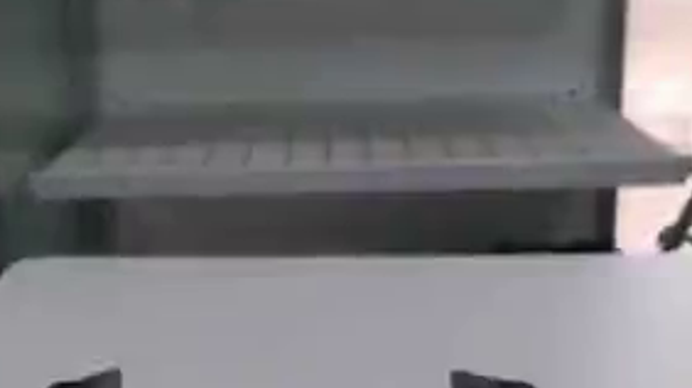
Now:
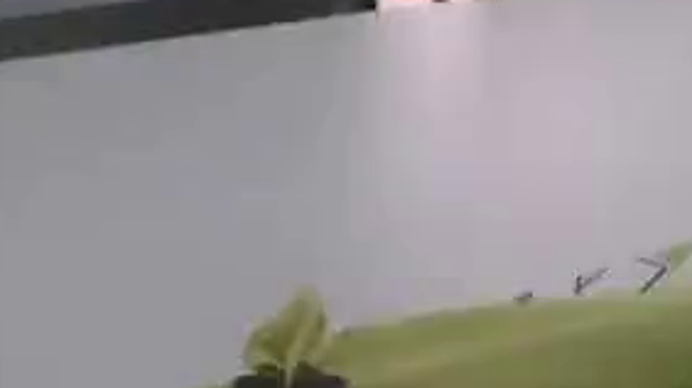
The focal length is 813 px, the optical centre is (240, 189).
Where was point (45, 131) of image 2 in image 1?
[249, 331]
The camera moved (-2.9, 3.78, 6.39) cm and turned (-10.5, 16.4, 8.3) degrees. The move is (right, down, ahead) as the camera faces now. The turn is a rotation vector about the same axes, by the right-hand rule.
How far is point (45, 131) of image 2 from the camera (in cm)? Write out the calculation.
Same point in image 1: (249, 331)
Lens distortion: small
With the camera's turn undone = (249, 331) rotated by (10.5, -16.4, -8.3) degrees = (23, 197)
Parallax in y = 197 - 131 = 66 px
Pixels from centre = 197 - 189 = 8 px
Depth = (focal length * move down - pixels from centre * move ahead) / parallax = (813 * 3.78 - 8 * 6.39) / 66 = (3073.14 - 51.12) / 66 = 3022.02 / 66 = 45.8 cm
